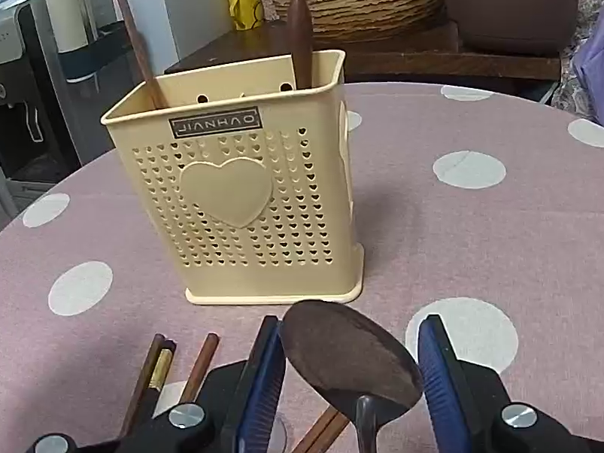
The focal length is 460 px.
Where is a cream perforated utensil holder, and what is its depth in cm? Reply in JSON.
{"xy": [240, 171], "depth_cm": 25.6}
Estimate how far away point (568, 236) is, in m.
0.34
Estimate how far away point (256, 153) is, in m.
0.25
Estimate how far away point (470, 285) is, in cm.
31.6
